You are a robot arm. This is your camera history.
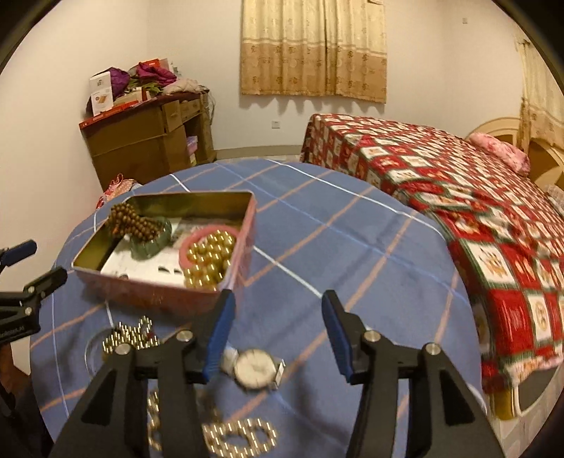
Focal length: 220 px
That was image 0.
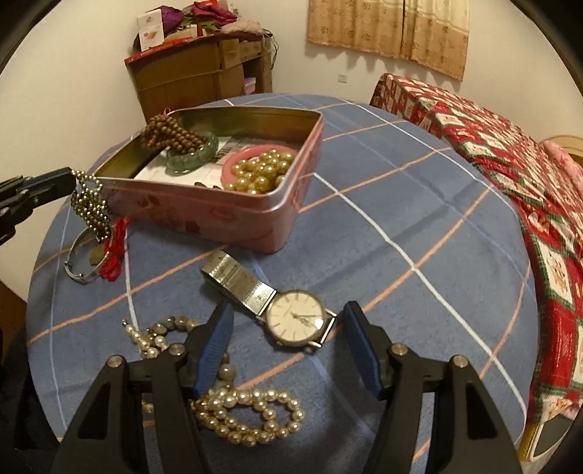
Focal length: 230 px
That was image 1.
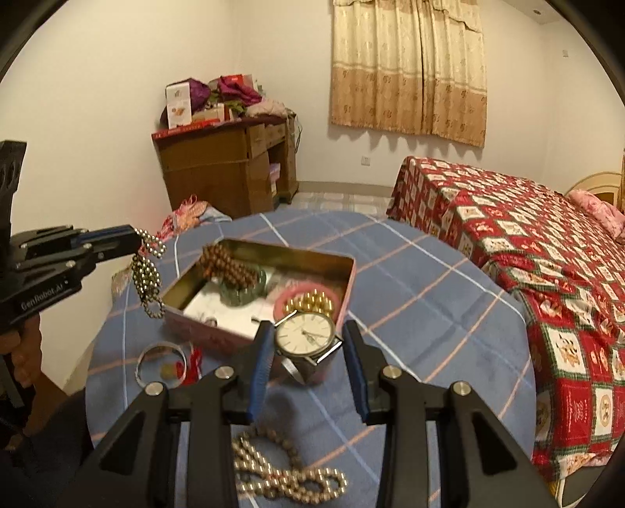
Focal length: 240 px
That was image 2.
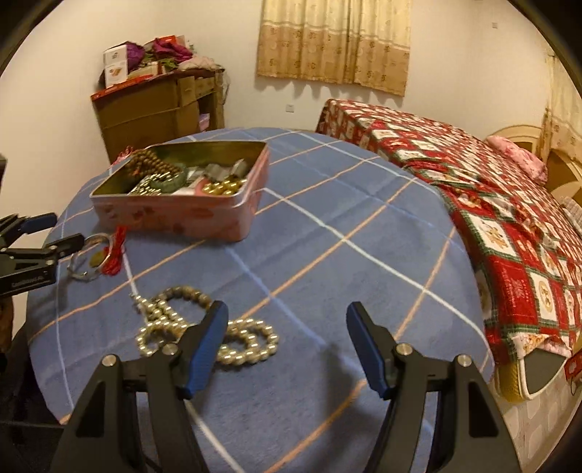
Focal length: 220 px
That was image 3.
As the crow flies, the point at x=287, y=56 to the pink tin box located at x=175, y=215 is 218.0 cm.
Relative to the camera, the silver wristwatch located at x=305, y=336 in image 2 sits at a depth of 11.7 cm.
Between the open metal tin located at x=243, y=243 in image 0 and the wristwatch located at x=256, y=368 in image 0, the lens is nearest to the wristwatch.
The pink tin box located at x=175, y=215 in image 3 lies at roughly 18.8 cm from the camera.
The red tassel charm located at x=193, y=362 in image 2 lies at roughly 21.1 cm from the camera.
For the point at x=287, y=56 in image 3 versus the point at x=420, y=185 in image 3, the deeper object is the point at x=287, y=56 in image 3.
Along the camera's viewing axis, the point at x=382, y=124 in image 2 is 176.3 cm out.
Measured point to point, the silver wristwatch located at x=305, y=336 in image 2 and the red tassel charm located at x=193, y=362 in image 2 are 15.9 cm apart.
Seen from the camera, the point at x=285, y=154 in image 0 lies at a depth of 222.7 cm.
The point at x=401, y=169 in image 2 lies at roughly 134.0 cm from the camera.
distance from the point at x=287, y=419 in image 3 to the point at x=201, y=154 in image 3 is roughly 33.1 cm
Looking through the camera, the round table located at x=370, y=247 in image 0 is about 23.5 cm away.
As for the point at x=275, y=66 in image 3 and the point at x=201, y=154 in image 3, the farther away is the point at x=275, y=66 in image 3.
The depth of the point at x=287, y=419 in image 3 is 9.5 cm.
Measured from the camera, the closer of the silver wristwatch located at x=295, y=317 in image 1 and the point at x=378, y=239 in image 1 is the silver wristwatch located at x=295, y=317 in image 1.
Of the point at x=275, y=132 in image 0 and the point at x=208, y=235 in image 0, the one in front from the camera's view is the point at x=208, y=235 in image 0.
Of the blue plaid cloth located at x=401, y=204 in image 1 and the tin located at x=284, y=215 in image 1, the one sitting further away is the blue plaid cloth.
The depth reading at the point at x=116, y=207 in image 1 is 16.5 cm.
